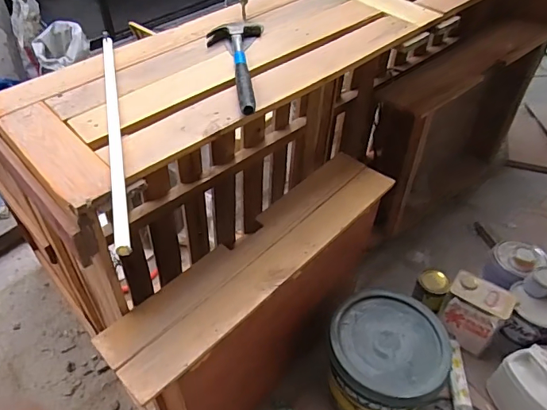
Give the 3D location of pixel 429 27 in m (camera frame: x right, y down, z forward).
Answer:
(0.382, -0.440, 1.153)

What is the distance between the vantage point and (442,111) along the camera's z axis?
74.37 inches

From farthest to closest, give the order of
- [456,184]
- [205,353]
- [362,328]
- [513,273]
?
[456,184]
[513,273]
[362,328]
[205,353]

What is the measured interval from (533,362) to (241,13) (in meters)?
1.171

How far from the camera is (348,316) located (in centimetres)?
127.8

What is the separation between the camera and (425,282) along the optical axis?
1573 mm

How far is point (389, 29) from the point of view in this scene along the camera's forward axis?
1.090 metres

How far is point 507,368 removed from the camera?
1.334m

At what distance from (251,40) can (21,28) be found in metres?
1.853

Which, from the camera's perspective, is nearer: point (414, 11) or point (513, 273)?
point (414, 11)

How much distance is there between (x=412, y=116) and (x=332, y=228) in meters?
0.561

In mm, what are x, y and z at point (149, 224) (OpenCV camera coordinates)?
(-396, 62, 1401)

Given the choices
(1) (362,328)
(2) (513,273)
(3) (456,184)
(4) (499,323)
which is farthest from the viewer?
(3) (456,184)

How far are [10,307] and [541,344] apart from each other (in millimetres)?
1761

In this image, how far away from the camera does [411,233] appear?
1.776 m

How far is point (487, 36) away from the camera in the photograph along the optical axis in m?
1.715

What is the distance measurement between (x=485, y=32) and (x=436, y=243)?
80.2 centimetres

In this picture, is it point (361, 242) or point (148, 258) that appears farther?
point (148, 258)

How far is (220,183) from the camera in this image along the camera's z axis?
57.89 inches

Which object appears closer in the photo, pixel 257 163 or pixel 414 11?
pixel 414 11

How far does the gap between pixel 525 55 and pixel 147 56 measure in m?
1.438

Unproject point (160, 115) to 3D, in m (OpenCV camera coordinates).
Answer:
(-0.214, -0.169, 0.828)

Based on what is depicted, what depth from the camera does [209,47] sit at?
3.301ft
